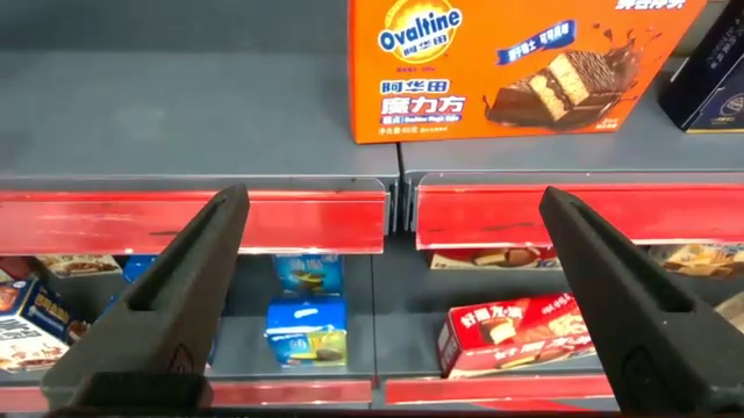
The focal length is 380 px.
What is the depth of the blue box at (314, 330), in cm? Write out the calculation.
Physical span ≈ 9.4 cm
Endpoints: (265, 330), (345, 330)
Apparent span = 345 - 265 = 80 px
Distance = focal length × physical span / apparent span = 380 × 9.4 / 80 = 44.6 cm
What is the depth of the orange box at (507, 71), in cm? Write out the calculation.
Physical span ≈ 17.5 cm
Endpoints: (350, 71), (657, 71)
Apparent span = 657 - 350 = 307 px
Distance = focal length × physical span / apparent span = 380 × 17.5 / 307 = 21.7 cm
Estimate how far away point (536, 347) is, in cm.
48.1
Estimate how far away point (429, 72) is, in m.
0.205
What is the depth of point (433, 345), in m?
0.558
